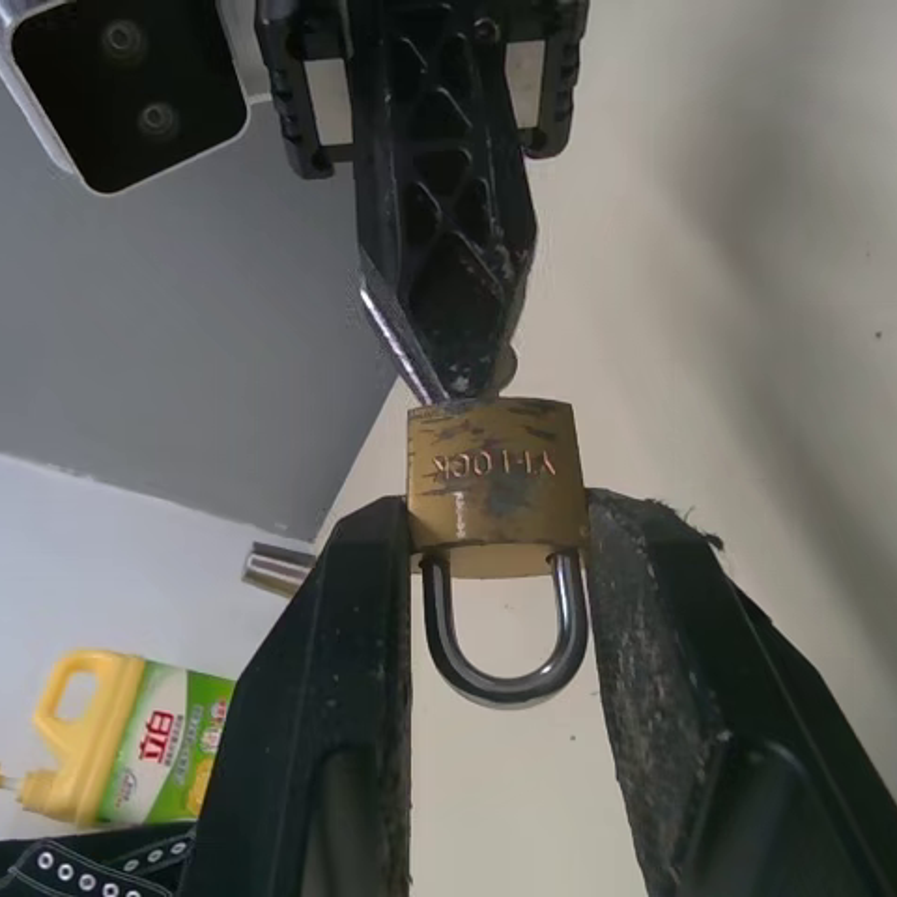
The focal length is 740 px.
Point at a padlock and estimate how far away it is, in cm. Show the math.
Pixel: (496, 486)
Endpoints: (489, 400), (512, 706)
Apparent size = sqrt((512 - 489)^2 + (706 - 400)^2) = 307 px
True size: about 4.3 cm
Depth = focal length * true size / apparent size = 740 * 4.3 / 307 = 10.4 cm
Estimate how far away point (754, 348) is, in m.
0.222
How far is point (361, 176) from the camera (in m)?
0.126
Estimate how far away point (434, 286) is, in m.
0.113
